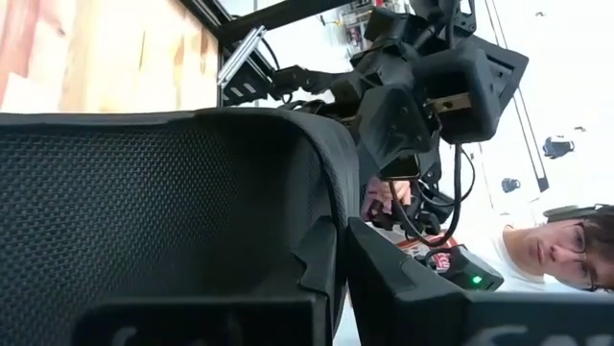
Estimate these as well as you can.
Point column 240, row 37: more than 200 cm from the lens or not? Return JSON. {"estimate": false}
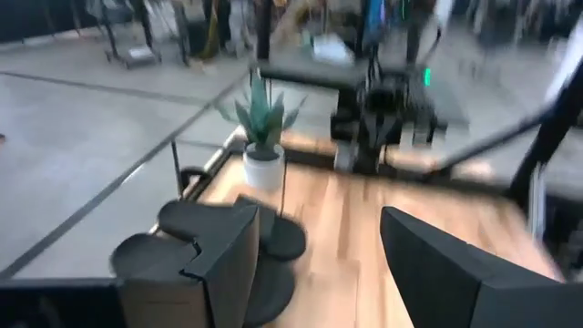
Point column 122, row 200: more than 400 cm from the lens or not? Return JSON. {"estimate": false}
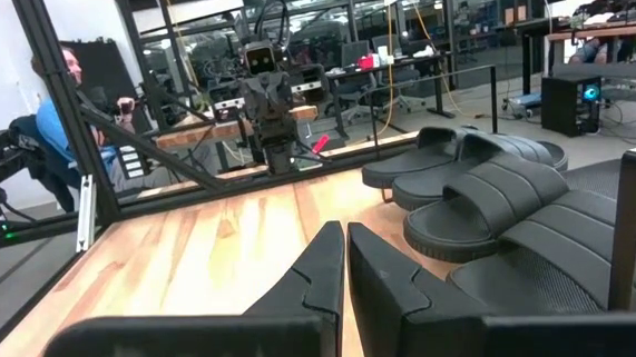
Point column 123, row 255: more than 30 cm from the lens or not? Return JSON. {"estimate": true}
